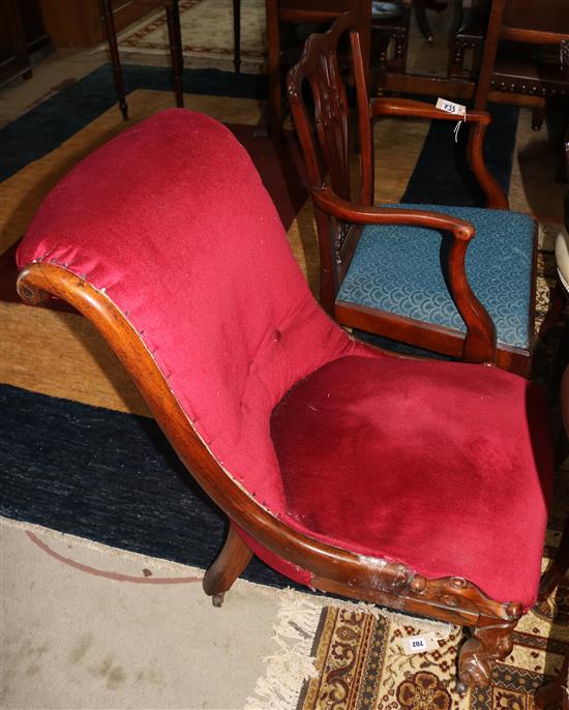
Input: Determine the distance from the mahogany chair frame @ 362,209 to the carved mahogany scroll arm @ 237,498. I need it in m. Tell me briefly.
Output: approx 0.69 m
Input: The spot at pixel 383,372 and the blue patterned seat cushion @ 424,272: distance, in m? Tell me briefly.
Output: Around 0.36 m.
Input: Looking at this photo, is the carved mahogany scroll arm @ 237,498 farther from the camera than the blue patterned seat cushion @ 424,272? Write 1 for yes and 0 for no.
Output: 0
